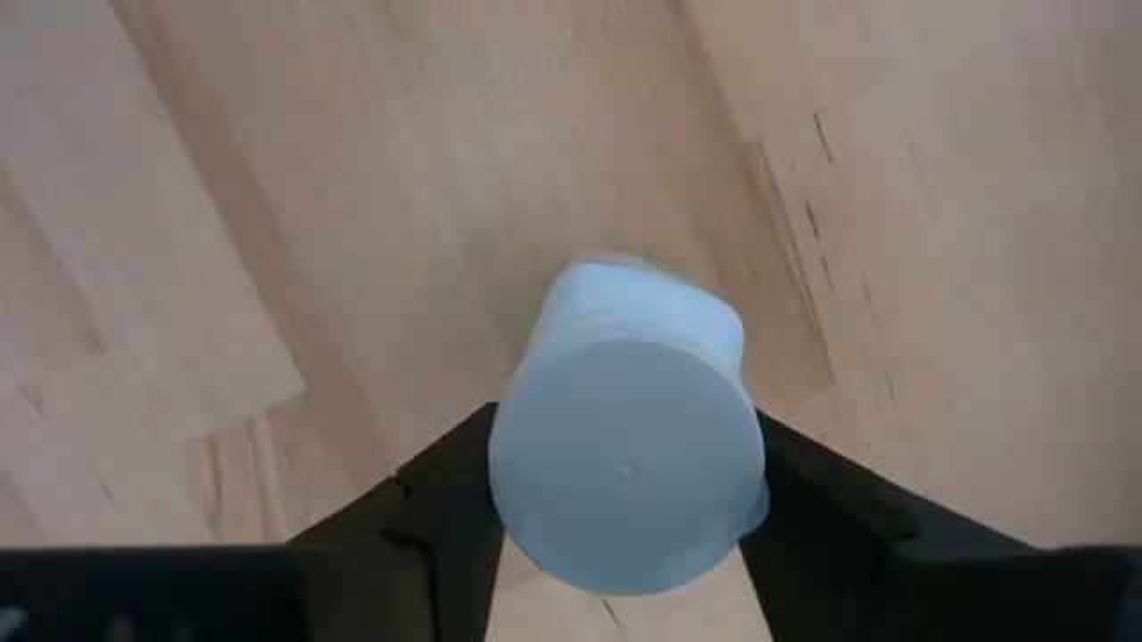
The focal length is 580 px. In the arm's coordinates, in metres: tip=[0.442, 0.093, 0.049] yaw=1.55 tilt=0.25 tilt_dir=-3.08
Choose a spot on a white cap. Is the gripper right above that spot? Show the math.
White cap: pixel (628, 452)
Where the gripper would land: (623, 423)
Error right in the picture ~ -0.001 m
Error up in the picture ~ 0.005 m, ignoring height (the point only appears below the landing spot because of the viewpoint)
Picture right, in the arm's axes = (cos(yaw), sin(yaw)) = (cos(1.55), sin(1.55)) = (0.021, 1.000)
Picture up, in the arm's axes = (-sin(yaw), cos(yaw)) = (-1.000, 0.021)
Move = error right * picture right + error up * picture up = -0.001 * (0.021, 1.000) + 0.005 * (-1.000, 0.021) = (-0.005, -0.001) m
Target = tip + move = (0.442, 0.093) + (-0.005, -0.001) = (0.437, 0.092) m
Length of the move = sqrt((-0.005)**2 + (-0.001)**2) = 0.005 m
Lined up (within 0.02 m)? 0.005 < 0.02, so yes
